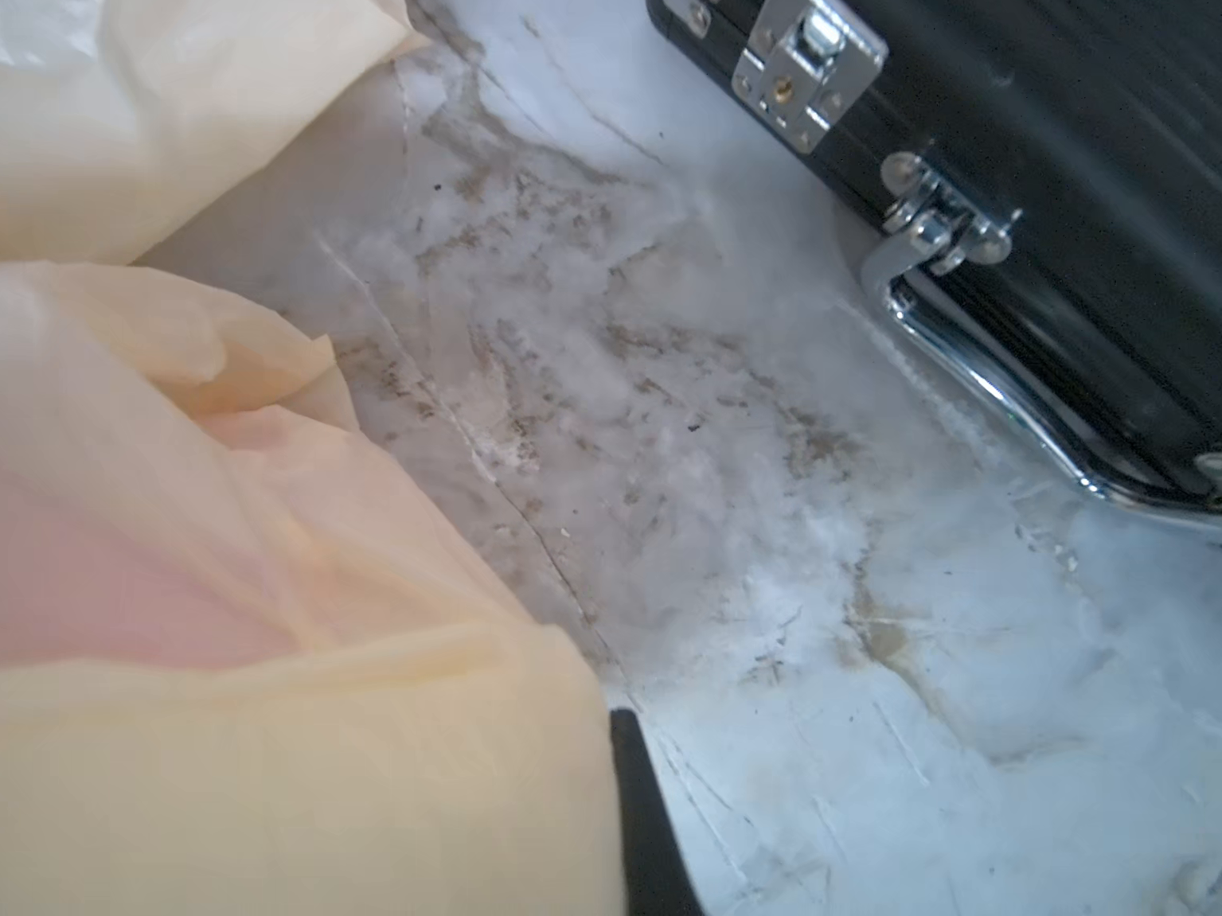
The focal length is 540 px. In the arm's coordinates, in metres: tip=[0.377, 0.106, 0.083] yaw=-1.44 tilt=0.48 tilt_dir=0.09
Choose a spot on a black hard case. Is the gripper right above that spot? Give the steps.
Black hard case: at (1153, 102)
Spot straight below the gripper: (607, 617)
Offset right in the image ≈ 0.101 m
Offset up in the image ≈ 0.110 m
Image right, in the arm's axes = (cos(yaw), sin(yaw)) = (cos(-1.44), sin(-1.44)) = (0.130, -0.991)
Image up, in the arm's axes = (-sin(yaw), cos(yaw)) = (0.991, 0.130)
Move = offset right × image right + offset up × image up = 0.101 × (0.130, -0.991) + 0.110 × (0.991, 0.130) = (0.122, -0.086) m
Target = tip + move = (0.377, 0.106) + (0.122, -0.086) = (0.499, 0.020) m
Length of the move = √(0.122² + (-0.086)²) = 0.149 m
Lined up (within 0.02 m)? 0.149 ≥ 0.02, so no
